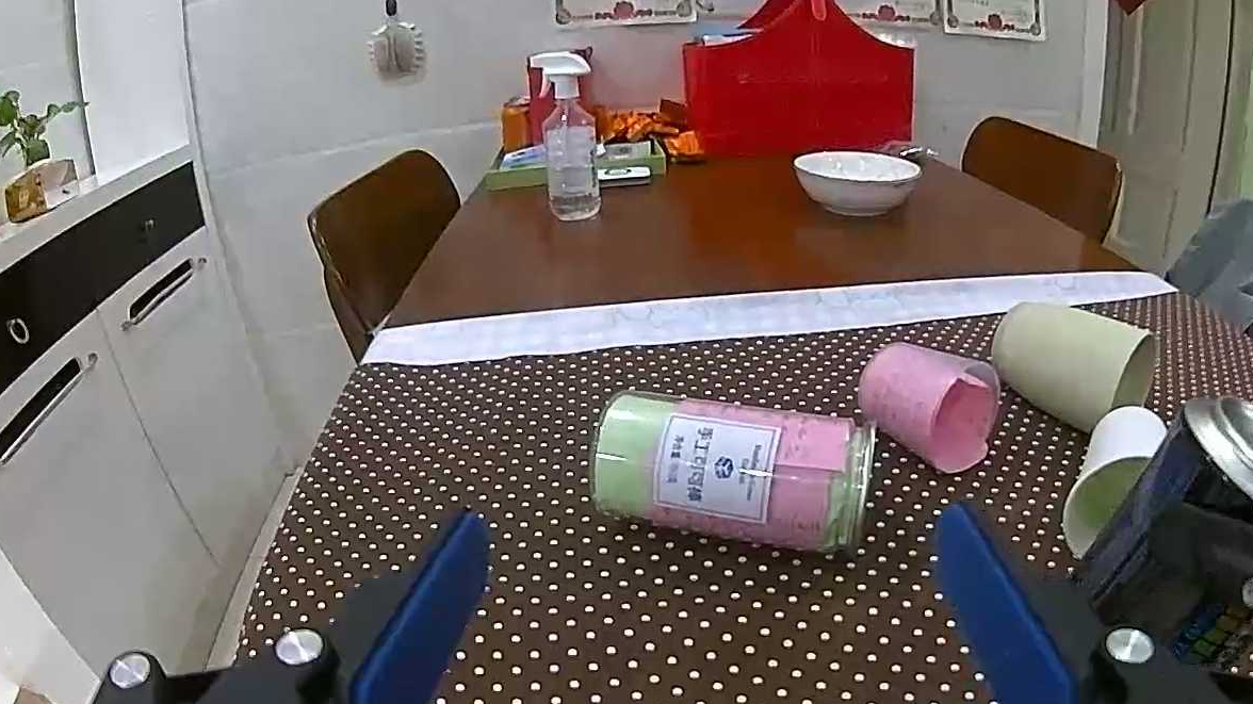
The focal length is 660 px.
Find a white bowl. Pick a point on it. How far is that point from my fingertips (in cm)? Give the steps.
Where the fingertips would meet: at (708, 509), depth ≈ 13.1 cm
White bowl: at (849, 183), depth ≈ 77.6 cm
Ahead = object depth - fingertip depth = 77.6 - 13.1 = 64.5 cm
Right of the fingertips ≈ 17.1 cm
Down from the fingertips ≈ -22.3 cm
Straight-line distance = sqrt(ahead^2 + right^2 + down^2) = sqrt(64.5^2 + 17.1^2 + (-22.3)^2) = 70.4 cm
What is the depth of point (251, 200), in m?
1.158
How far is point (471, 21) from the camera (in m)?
1.107
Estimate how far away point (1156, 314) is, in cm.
54.4
